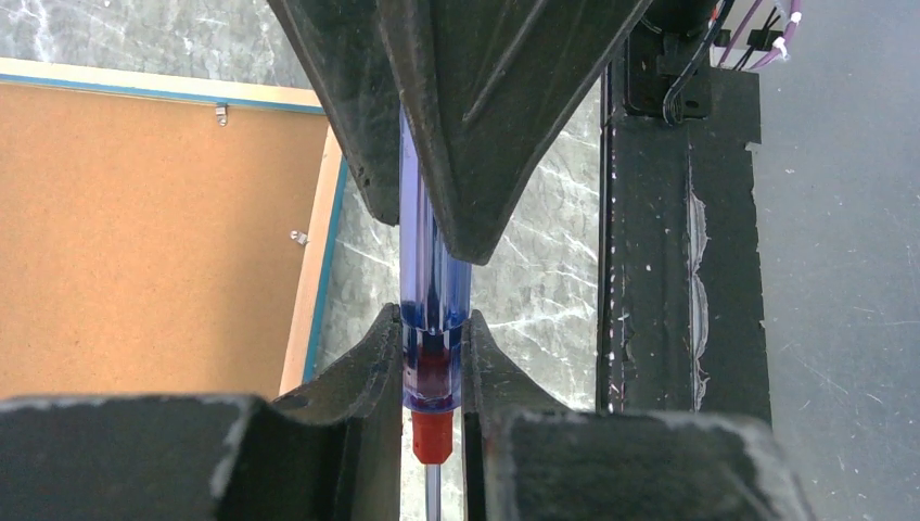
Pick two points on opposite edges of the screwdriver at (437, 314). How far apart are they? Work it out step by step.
True span ≈ 1.9 cm
Edges: (402, 315), (468, 314)
Apparent span = √((468 - 402)² + (315 - 314)²) = 66 px
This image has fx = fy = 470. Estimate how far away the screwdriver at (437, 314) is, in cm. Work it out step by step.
Distance = focal length · true span / apparent span = 470 · 1.9 / 66 = 13.5 cm
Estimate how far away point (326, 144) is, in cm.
35.8
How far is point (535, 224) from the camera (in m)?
0.37
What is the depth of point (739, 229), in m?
0.36
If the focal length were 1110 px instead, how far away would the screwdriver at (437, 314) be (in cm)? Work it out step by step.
Distance = focal length · true span / apparent span = 1110 · 1.9 / 66 = 32.0 cm
